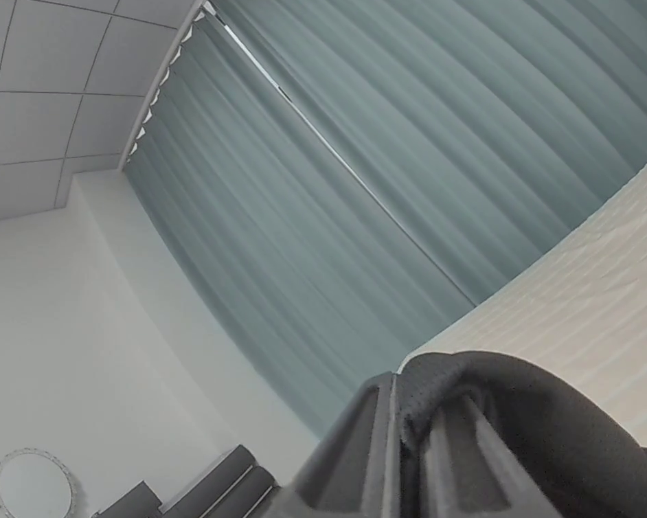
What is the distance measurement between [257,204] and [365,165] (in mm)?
783

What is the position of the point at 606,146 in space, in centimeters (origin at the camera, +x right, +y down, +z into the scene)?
(117.4, -43.6, 113.4)

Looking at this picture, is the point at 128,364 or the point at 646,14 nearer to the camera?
the point at 646,14

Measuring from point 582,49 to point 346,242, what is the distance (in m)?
1.505

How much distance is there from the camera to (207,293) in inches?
107.59

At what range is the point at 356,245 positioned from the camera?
75.58 inches

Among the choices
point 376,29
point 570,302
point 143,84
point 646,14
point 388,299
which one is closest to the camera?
point 570,302

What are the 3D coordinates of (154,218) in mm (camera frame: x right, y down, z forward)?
(-1408, -290, 2881)

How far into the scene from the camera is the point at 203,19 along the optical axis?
2.072m

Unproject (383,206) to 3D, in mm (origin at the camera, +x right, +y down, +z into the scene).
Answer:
(300, -261, 1765)

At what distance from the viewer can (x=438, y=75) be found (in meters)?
1.419

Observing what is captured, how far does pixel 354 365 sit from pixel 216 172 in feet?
4.967

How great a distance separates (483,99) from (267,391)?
2.379 m

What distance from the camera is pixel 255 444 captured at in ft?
7.705

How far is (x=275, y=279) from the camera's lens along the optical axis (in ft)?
7.572

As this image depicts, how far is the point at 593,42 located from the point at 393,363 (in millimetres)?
1929

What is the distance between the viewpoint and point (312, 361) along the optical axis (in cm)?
236.4

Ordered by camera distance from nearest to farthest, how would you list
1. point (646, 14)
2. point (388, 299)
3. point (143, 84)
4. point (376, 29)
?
point (646, 14), point (376, 29), point (388, 299), point (143, 84)

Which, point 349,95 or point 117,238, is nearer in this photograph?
point 349,95

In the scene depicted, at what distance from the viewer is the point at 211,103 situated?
2205mm

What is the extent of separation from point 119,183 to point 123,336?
1248mm

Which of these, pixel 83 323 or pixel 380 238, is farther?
pixel 83 323

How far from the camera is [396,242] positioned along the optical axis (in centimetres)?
178.9
